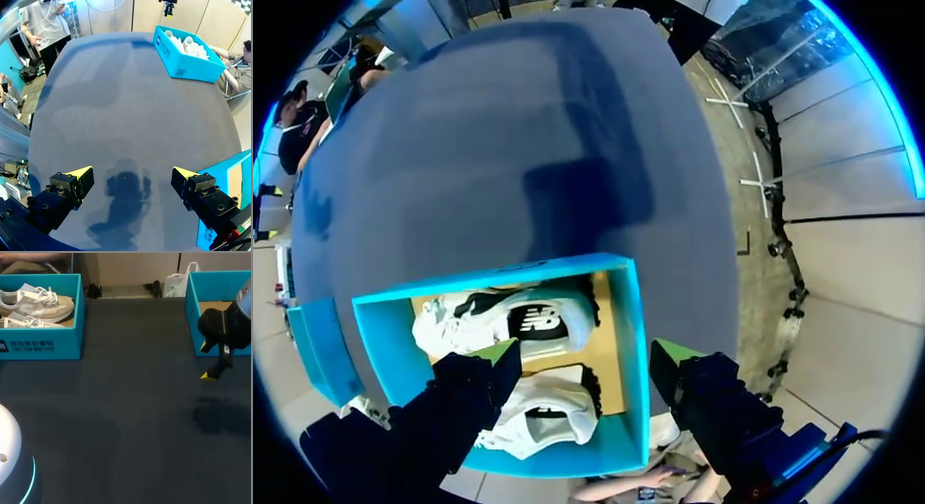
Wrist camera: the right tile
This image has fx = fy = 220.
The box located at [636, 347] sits 19.2 centimetres from the camera.
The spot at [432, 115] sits 29.7 centimetres from the camera.
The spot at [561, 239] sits 32.0 centimetres from the camera.
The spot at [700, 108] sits 31.8 centimetres from the camera.
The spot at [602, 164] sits 31.7 centimetres from the camera.
